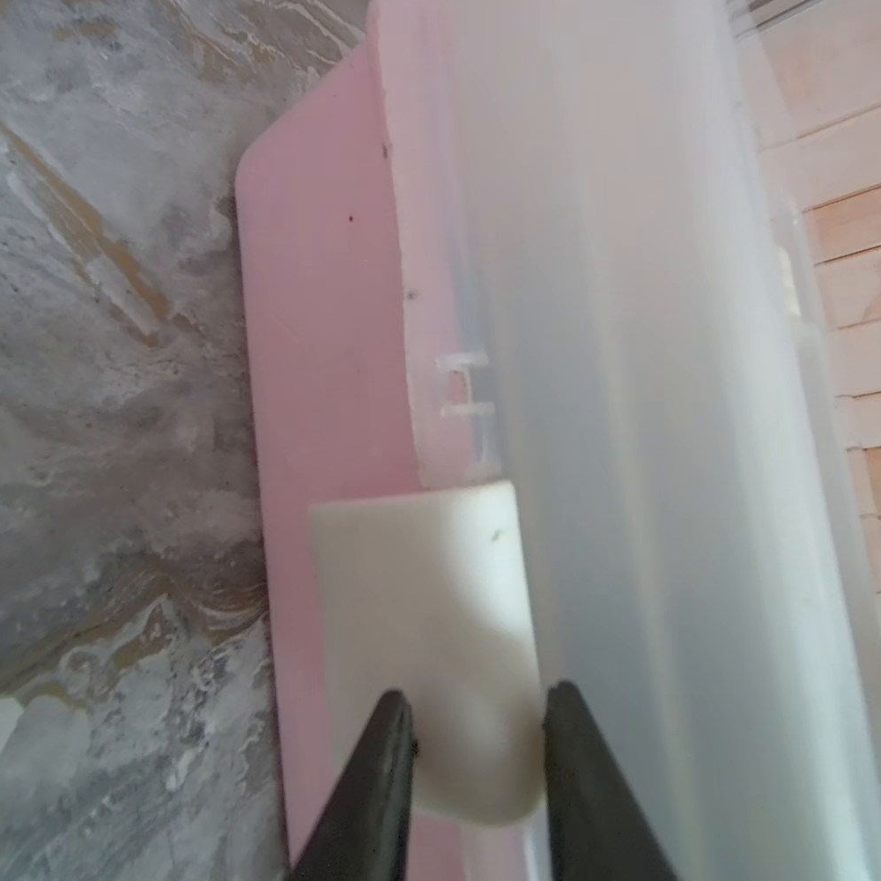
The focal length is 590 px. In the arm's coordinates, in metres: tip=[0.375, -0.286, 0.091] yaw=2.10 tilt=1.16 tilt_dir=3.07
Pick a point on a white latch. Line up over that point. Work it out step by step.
White latch: pixel (428, 617)
Spot straight below the gripper: (473, 726)
Offset right in the picture ≈ -0.010 m
Offset up in the picture ≈ 0.015 m
Picture right, in the arm's axes = (cos(yaw), sin(yaw)) = (cos(2.10), sin(2.10)) = (-0.505, 0.863)
Picture up, in the arm's axes = (-sin(yaw), cos(yaw)) = (-0.863, -0.505)
Move = offset right × picture right + offset up × picture up = -0.010 × (-0.505, 0.863) + 0.015 × (-0.863, -0.505) = (-0.008, -0.016) m
New position = tip + move = (0.375, -0.286) + (-0.008, -0.016) = (0.367, -0.302) m
Length of the move = √((-0.008)² + (-0.016)²) = 0.018 m
Already lined up (within 0.02 m)? 0.018 < 0.02, so yes
